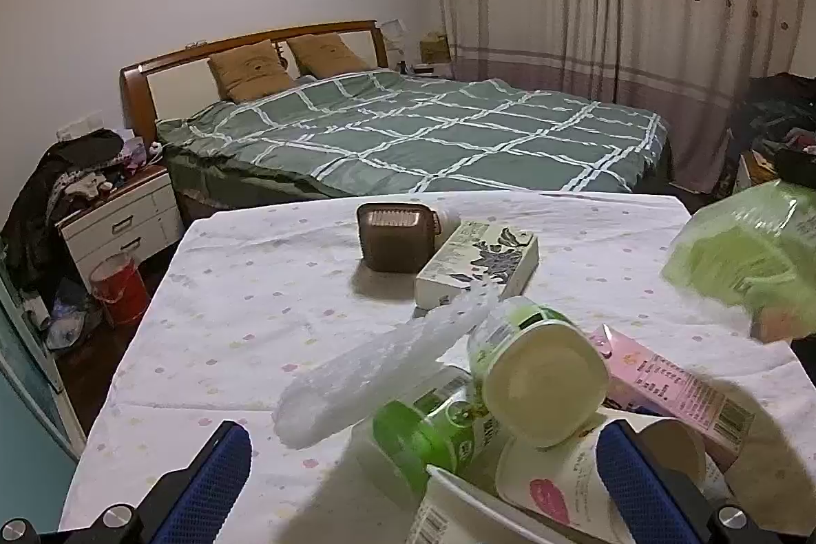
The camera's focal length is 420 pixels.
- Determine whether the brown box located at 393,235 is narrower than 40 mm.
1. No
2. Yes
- 1.
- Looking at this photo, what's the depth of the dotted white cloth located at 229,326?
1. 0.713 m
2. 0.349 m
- 2.
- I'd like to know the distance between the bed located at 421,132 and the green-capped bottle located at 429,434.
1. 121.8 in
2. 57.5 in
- 2.
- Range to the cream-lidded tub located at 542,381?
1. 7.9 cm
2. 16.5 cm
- 2.
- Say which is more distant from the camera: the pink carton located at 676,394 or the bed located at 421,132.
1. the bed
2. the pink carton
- 1.
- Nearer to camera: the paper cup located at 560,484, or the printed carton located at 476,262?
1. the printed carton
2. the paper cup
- 2.
